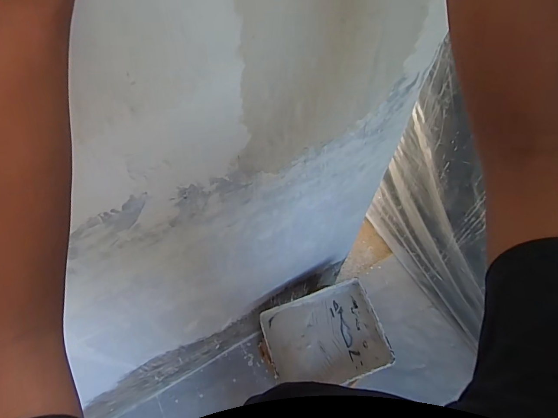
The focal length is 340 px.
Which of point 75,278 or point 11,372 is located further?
point 75,278

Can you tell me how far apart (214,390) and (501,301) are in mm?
1360

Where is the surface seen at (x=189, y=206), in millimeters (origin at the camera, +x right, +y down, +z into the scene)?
(-146, -5, 552)

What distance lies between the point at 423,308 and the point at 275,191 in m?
1.154

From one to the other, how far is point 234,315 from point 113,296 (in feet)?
1.804

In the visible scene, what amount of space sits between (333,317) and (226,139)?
2.648 feet

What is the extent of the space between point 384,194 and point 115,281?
109.3 centimetres

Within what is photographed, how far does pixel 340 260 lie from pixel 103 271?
86.3 cm

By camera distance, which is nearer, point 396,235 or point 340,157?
point 340,157

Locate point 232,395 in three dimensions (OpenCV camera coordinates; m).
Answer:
(-0.186, 0.745, 1.358)

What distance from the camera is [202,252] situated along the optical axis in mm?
687

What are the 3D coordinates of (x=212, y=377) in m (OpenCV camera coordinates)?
(-0.271, 0.690, 1.392)

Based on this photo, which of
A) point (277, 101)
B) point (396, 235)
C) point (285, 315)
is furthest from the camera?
point (396, 235)

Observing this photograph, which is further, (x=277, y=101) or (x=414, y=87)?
(x=414, y=87)

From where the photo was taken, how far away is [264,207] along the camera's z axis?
0.680 m

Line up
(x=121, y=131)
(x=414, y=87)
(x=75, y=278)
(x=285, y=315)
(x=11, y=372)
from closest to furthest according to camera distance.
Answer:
1. (x=11, y=372)
2. (x=121, y=131)
3. (x=75, y=278)
4. (x=414, y=87)
5. (x=285, y=315)

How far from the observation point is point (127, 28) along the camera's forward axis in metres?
0.308

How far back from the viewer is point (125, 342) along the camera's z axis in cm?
83.6

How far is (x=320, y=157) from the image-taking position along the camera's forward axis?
643 mm

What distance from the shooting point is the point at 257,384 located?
1.371m

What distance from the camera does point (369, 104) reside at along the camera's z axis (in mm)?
602

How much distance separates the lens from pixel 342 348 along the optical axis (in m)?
1.057

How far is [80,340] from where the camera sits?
0.722 metres
